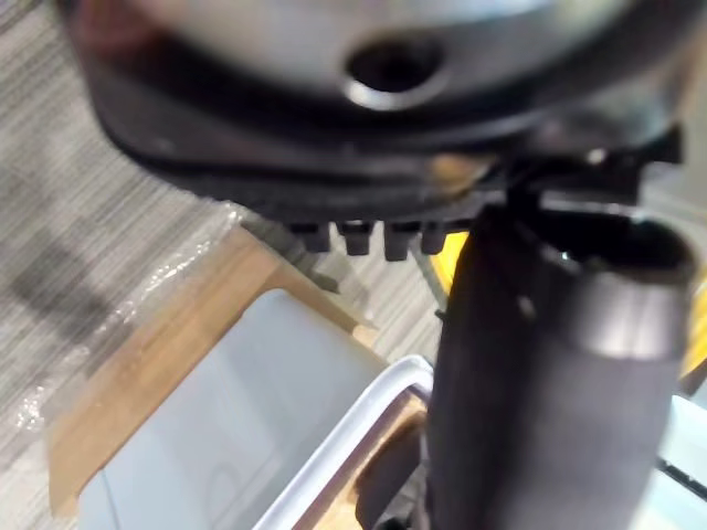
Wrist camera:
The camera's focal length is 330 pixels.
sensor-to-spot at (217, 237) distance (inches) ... 26.8
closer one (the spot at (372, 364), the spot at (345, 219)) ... spot at (345, 219)
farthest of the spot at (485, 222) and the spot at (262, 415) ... spot at (262, 415)
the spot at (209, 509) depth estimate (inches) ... 15.7
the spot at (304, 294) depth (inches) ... 21.2
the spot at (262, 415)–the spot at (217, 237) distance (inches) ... 15.9
